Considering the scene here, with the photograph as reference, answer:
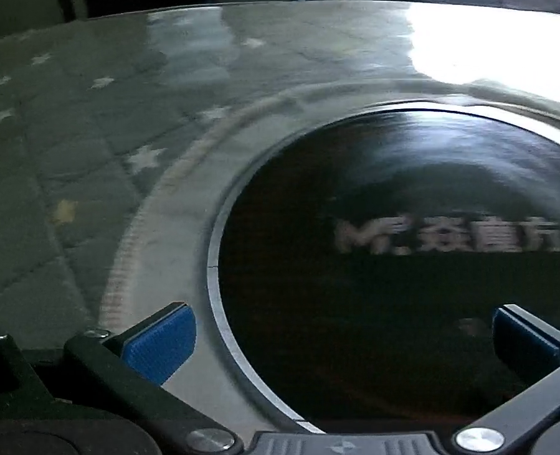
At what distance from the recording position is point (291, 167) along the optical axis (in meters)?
0.27

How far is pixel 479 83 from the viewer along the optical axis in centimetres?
31.3

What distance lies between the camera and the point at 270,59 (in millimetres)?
368

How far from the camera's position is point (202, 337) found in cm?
19.4

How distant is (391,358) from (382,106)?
18.7cm

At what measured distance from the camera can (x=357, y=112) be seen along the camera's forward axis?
0.30 metres

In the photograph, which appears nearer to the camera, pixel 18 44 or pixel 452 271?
pixel 452 271

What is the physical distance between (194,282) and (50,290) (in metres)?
0.08

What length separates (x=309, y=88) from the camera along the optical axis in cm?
32.7

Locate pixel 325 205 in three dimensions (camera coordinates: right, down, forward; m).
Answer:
(0.024, -0.011, 0.243)

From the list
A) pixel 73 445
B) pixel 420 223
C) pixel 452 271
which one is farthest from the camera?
pixel 420 223

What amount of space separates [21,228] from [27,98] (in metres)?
0.20

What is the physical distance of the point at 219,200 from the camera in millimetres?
254

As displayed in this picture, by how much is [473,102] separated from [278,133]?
5.49 inches

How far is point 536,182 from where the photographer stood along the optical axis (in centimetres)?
23.7

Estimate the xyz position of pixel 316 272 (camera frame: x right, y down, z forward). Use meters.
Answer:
(0.016, 0.021, 0.212)

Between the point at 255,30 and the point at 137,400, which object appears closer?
the point at 137,400

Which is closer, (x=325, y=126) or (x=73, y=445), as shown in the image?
(x=73, y=445)

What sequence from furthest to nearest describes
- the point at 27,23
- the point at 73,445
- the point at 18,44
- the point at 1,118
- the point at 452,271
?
1. the point at 27,23
2. the point at 18,44
3. the point at 1,118
4. the point at 452,271
5. the point at 73,445

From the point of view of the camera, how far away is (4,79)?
43.4 cm

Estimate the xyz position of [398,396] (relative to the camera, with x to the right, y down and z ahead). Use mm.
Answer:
(43, 65, 164)

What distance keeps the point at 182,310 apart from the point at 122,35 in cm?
42.3

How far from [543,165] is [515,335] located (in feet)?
0.56
